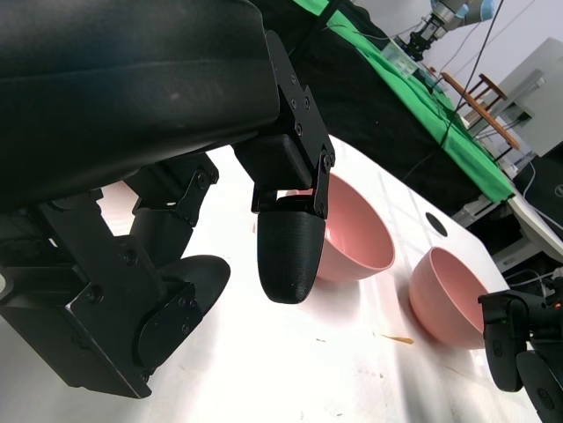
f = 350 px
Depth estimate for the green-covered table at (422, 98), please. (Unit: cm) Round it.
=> I'd estimate 100cm.
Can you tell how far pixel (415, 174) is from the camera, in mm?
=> I'd estimate 1051mm.
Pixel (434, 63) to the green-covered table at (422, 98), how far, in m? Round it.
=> My estimate is 1.18m.
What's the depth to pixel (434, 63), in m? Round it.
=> Estimated at 1.96m.
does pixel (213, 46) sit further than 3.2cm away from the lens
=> yes
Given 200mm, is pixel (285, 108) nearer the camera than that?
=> yes
